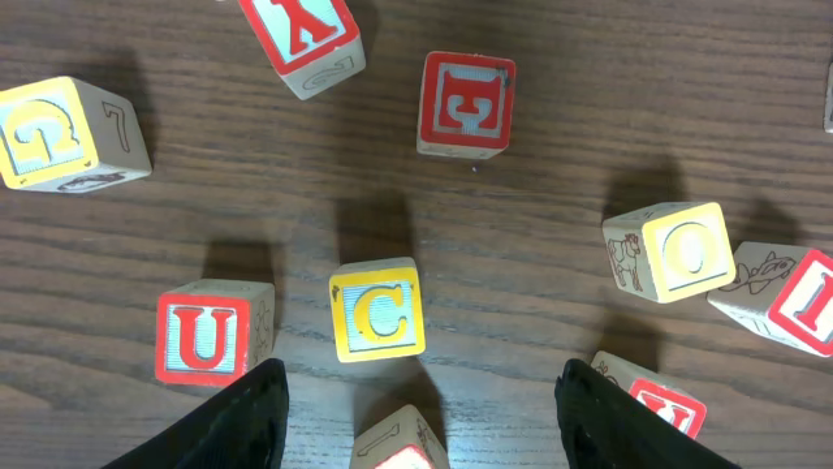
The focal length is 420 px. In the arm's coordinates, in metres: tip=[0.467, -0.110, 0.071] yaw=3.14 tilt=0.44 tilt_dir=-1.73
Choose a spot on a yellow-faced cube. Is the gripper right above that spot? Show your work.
Yellow-faced cube: pixel (374, 287)
Going straight down, the gripper lands at: (406, 332)
Gap right in the picture ≈ -0.011 m
Gap up in the picture ≈ 0.015 m
Picture right, in the arm's axes = (cos(yaw), sin(yaw)) = (cos(3.14), sin(3.14)) = (-1.000, 0.002)
Picture up, in the arm's axes = (-sin(yaw), cos(yaw)) = (-0.002, -1.000)
Move = gap right · picture right + gap up · picture up = -0.011 · (-1.000, 0.002) + 0.015 · (-0.002, -1.000) = (0.011, -0.015) m
Target = tip + move = (0.467, -0.110) + (0.011, -0.015) = (0.478, -0.125) m
Distance to move = √(0.011² + (-0.015)²) = 0.019 m
Lined up (within 0.02 m)? 0.019 < 0.02, so yes
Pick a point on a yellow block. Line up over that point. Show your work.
Yellow block: pixel (47, 145)
Going straight down, the gripper lands at: (406, 332)
Gap right in the picture ≈ -0.114 m
Gap up in the picture ≈ 0.060 m
Picture right, in the arm's axes = (cos(yaw), sin(yaw)) = (cos(3.14), sin(3.14)) = (-1.000, 0.002)
Picture up, in the arm's axes = (-sin(yaw), cos(yaw)) = (-0.002, -1.000)
Move = gap right · picture right + gap up · picture up = -0.114 · (-1.000, 0.002) + 0.060 · (-0.002, -1.000) = (0.114, -0.060) m
Target = tip + move = (0.467, -0.110) + (0.114, -0.060) = (0.581, -0.170) m
Distance to move = √(0.114² + (-0.060)²) = 0.129 m
Lined up already (within 0.02 m)? 0.129 ≥ 0.02, so no
